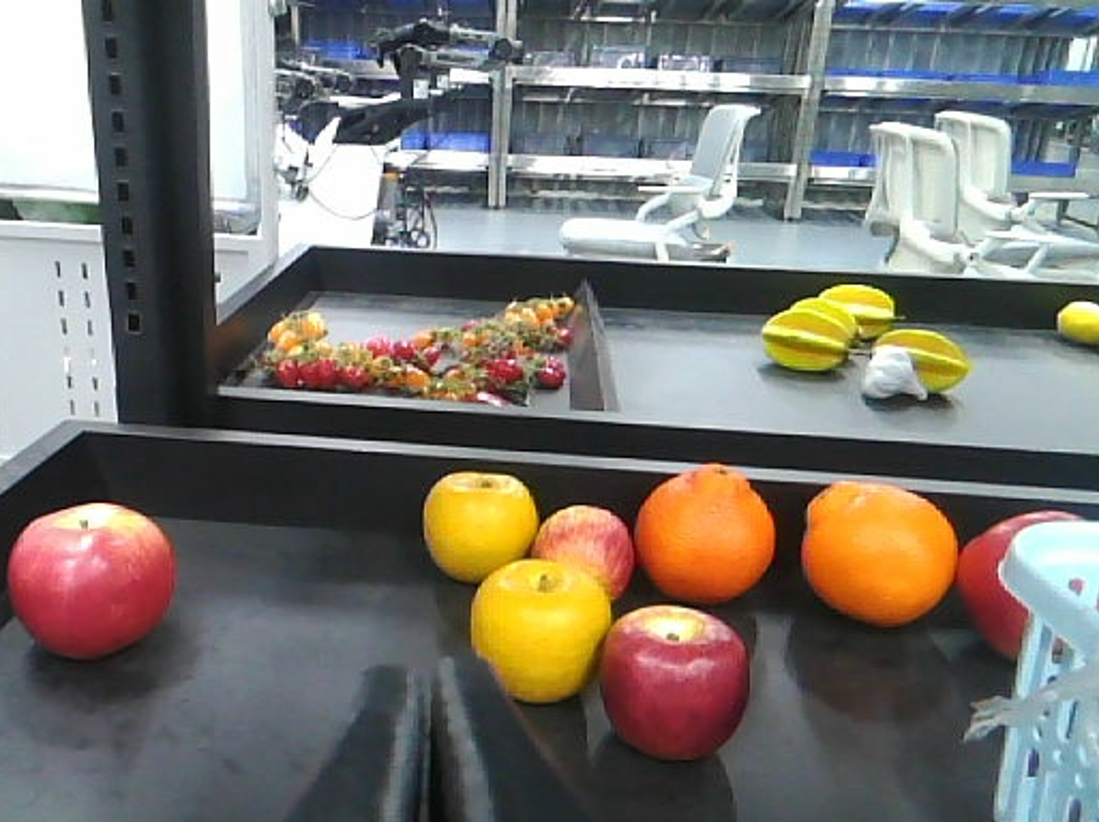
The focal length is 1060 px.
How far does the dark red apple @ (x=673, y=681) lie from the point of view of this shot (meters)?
Maybe 0.551 meters.
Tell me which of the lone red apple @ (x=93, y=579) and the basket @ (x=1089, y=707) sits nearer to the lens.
The basket is nearer.
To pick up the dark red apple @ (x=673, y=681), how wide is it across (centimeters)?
Close to 7.7 centimeters.
